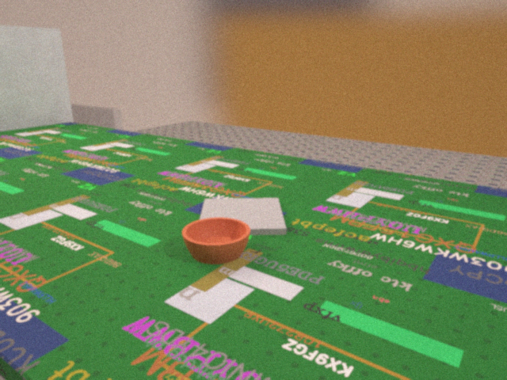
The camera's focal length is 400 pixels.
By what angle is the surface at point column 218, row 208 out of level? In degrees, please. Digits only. 0
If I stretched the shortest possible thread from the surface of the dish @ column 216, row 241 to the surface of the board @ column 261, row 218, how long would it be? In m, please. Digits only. 0.013
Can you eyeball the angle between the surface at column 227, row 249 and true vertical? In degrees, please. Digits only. 14
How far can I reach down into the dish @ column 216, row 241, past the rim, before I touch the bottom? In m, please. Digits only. 0.024
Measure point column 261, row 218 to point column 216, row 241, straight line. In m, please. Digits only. 0.099
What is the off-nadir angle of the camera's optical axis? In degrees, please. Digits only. 72
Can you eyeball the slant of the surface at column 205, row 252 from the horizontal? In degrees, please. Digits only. 73
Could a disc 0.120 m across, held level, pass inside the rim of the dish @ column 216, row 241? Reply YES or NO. NO
